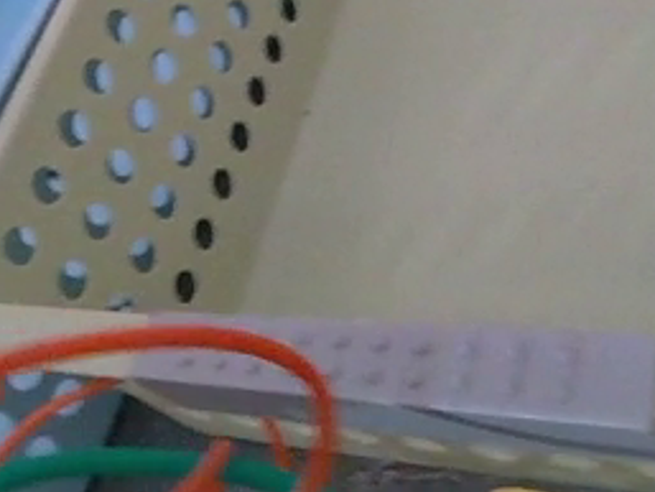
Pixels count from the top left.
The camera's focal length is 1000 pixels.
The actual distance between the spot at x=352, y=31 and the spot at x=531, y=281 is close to 11cm.
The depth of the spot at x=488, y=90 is 25cm.
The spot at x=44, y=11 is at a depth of 22cm.
